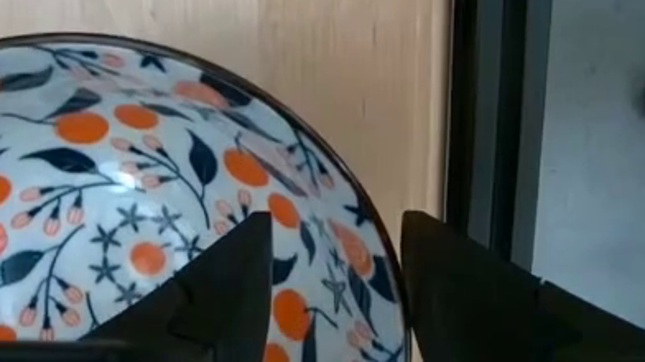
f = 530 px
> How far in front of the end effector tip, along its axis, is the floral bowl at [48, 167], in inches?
Roughly 1.6 in.
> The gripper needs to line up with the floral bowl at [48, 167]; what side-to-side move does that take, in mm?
72 mm to the left, approximately.
